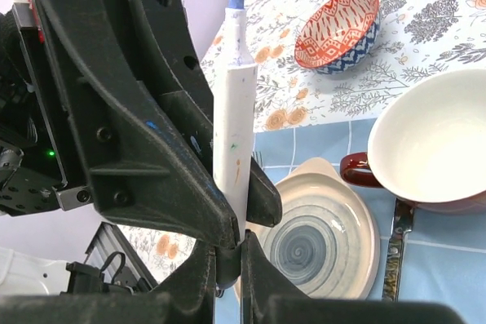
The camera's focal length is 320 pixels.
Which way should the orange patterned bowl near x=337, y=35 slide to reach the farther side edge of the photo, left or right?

left

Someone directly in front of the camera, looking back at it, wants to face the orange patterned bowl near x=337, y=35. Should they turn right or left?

left

